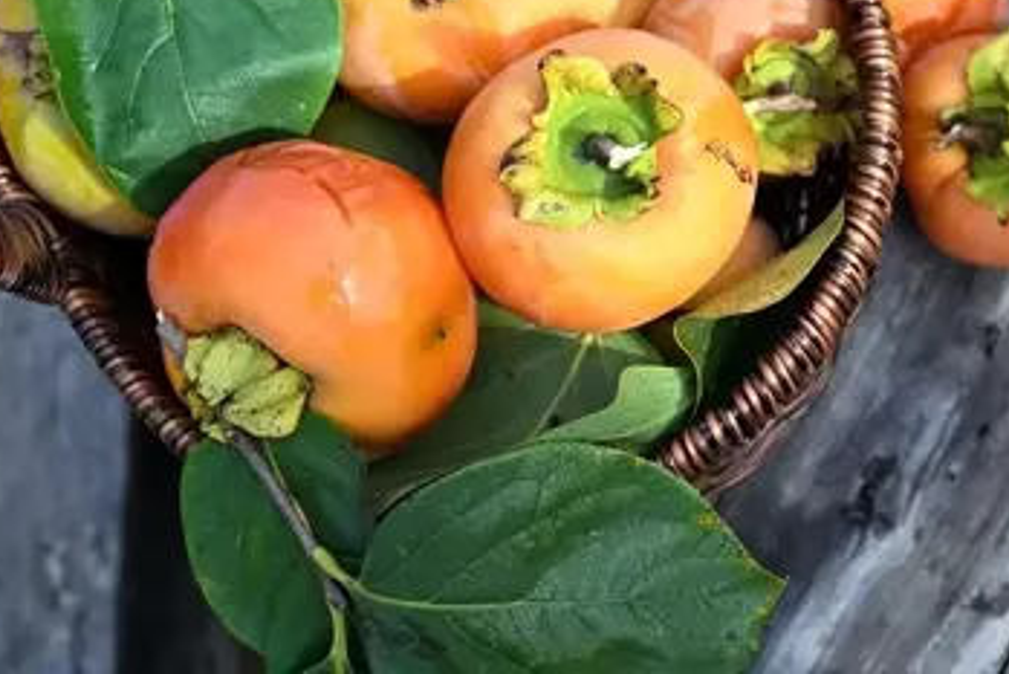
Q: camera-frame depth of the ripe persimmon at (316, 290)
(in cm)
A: 55.0
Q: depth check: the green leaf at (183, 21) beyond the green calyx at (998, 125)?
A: No.
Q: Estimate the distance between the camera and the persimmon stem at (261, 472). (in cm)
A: 54.8
